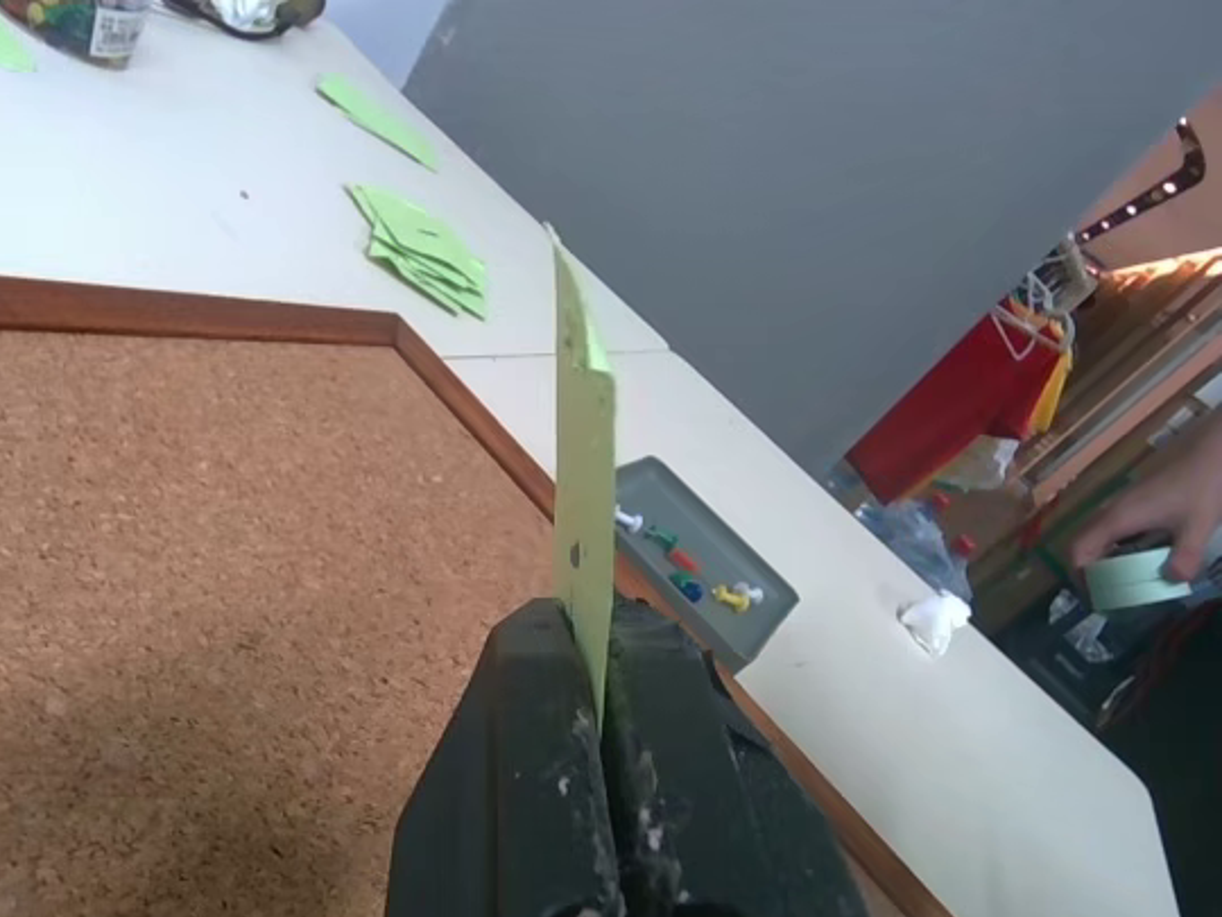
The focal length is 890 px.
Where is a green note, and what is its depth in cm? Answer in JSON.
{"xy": [333, 89], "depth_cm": 57.0}
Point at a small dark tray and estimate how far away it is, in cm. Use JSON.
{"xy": [650, 492], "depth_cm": 40.1}
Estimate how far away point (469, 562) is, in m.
0.25
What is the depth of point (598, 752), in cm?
6.7
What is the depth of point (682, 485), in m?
0.42
